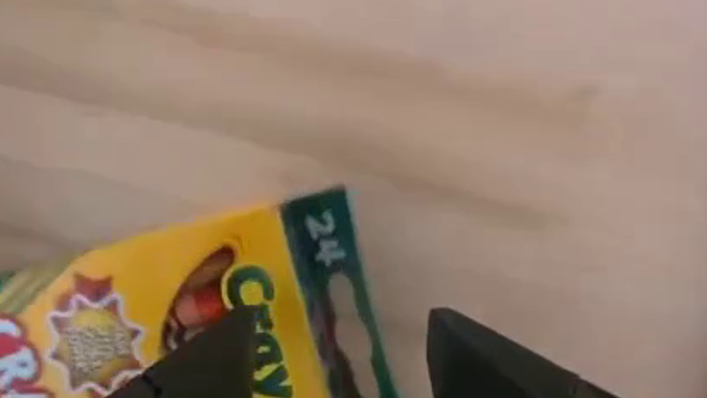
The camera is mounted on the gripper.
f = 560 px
Of the point at 479,290 and the point at 234,352, which sits deeper in the scene? Answer: the point at 479,290
nearer the camera? the point at 224,316 or the point at 573,252 Answer: the point at 224,316
The crayon box @ 129,285 further away than the point at 227,161? Write 1 for yes and 0 for no. Answer: 0
Let me know the depth of the point at 136,269. (Unit: inches) Answer: 4.2 inches
